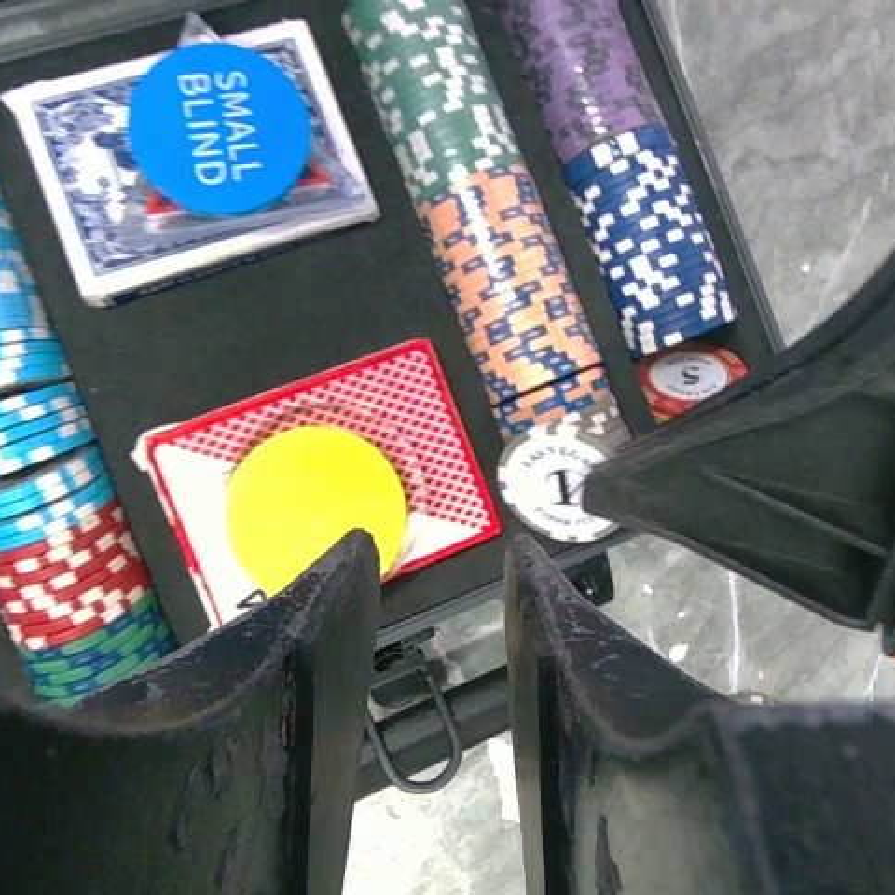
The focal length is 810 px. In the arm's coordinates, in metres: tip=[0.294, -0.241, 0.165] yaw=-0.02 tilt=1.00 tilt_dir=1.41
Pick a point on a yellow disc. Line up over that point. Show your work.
Yellow disc: at (314, 485)
Spot straight below the gripper: (381, 539)
Gap right in the picture ~ -0.021 m
Gap up in the picture ~ 0.015 m
Picture right, in the arm's axes = (cos(yaw), sin(yaw)) = (cos(-0.02), sin(-0.02)) = (1.000, -0.020)
Picture up, in the arm's axes = (-sin(yaw), cos(yaw)) = (0.020, 1.000)
Move = gap right * picture right + gap up * picture up = -0.021 * (1.000, -0.020) + 0.015 * (0.020, 1.000) = (-0.021, 0.015) m
Target = tip + move = (0.294, -0.241) + (-0.021, 0.015) = (0.273, -0.226) m
Distance to move = sqrt((-0.021)**2 + 0.015**2) = 0.026 m
Already lined up (within 0.02 m)? 0.026 >= 0.02, so no
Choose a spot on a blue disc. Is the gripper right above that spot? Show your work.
Blue disc: at (220, 120)
Spot straight below the gripper: (381, 539)
Gap right in the picture ~ -0.051 m
Gap up in the picture ~ 0.116 m
Picture right, in the arm's axes = (cos(yaw), sin(yaw)) = (cos(-0.02), sin(-0.02)) = (1.000, -0.020)
Picture up, in the arm's axes = (-sin(yaw), cos(yaw)) = (0.020, 1.000)
Move = gap right * picture right + gap up * picture up = -0.051 * (1.000, -0.020) + 0.116 * (0.020, 1.000) = (-0.049, 0.117) m
Target = tip + move = (0.294, -0.241) + (-0.049, 0.117) = (0.245, -0.124) m
Distance to move = sqrt((-0.049)**2 + 0.117**2) = 0.127 m
Lined up (within 0.02 m)? 0.127 >= 0.02, so no
